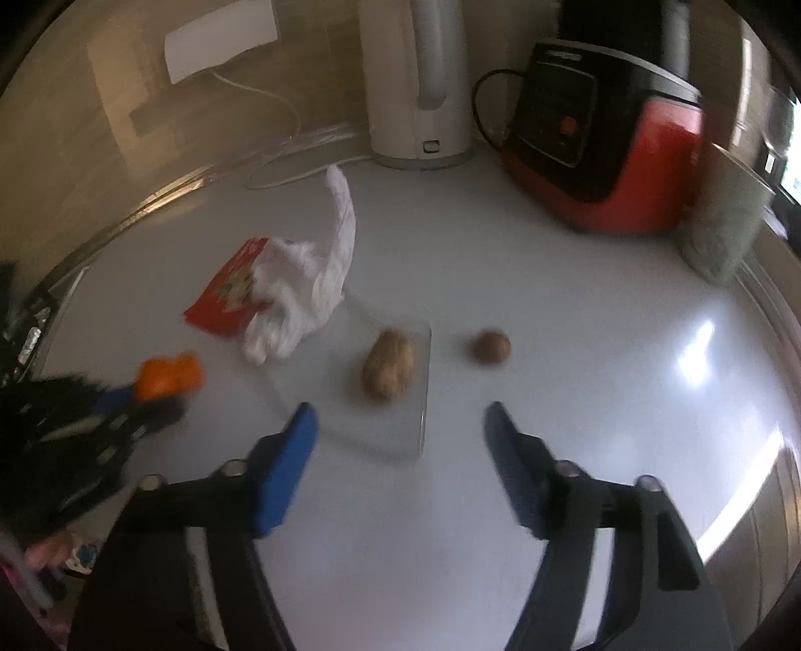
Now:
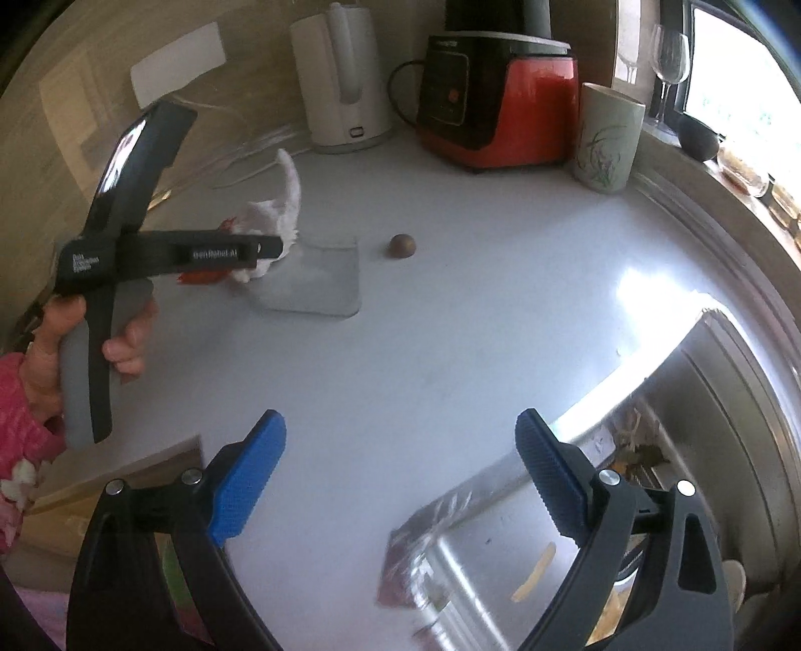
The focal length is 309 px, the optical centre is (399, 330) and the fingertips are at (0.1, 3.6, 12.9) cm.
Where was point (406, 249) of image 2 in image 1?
[498, 353]
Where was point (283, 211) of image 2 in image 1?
[325, 266]
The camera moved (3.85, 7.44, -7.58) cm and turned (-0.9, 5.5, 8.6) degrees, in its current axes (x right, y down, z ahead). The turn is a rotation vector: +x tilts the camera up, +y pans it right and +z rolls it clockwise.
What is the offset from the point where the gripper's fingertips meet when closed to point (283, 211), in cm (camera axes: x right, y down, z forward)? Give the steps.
Same point in image 1: (325, 266)
Lens distortion: too large to triangulate
Estimated depth ≈ 25.3 cm
Right of the camera ≈ -10.5 cm
Down from the camera ≈ -10.8 cm
From the fingertips = (right, down, depth) - fingertips = (-10.5, -10.8, 25.3) - (0.1, 3.6, 12.9) = (-10.6, -14.4, 12.4) cm
Between the fingers? no
